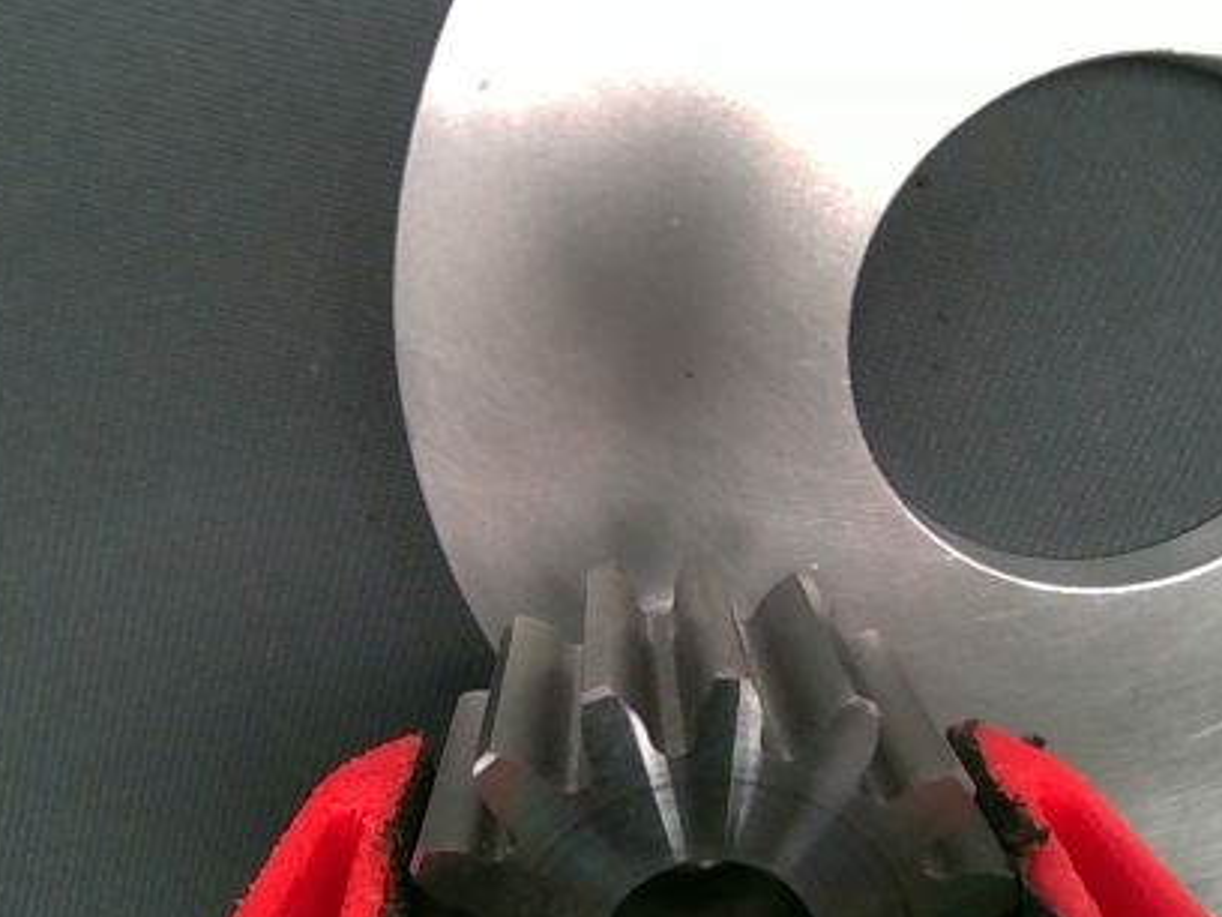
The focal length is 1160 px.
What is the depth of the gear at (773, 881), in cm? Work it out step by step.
Real size ≈ 3.9 cm
Opposite edges: (420, 881), (1013, 881)
Size in pixels = 1013 − 420 = 593 px
Distance from the camera = focal length × real size ÷ size in pixels = 1160 × 3.9 ÷ 593 = 7.6 cm
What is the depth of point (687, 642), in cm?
8.6
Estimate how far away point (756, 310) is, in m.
0.103
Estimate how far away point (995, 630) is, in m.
0.112
